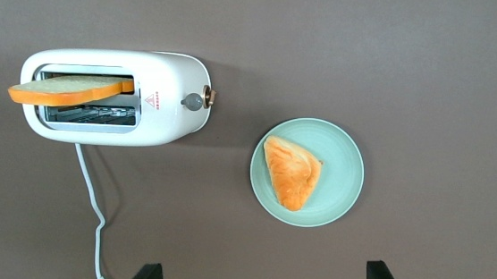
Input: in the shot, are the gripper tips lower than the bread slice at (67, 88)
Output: yes
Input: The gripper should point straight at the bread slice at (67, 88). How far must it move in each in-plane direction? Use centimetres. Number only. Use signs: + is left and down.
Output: [26, -8]
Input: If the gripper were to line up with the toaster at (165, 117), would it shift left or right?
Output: left
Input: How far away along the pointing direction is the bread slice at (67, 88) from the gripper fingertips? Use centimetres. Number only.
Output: 27
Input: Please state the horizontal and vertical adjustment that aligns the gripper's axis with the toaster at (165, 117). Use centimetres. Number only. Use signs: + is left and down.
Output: [16, -4]
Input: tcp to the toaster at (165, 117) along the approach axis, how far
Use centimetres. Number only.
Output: 31
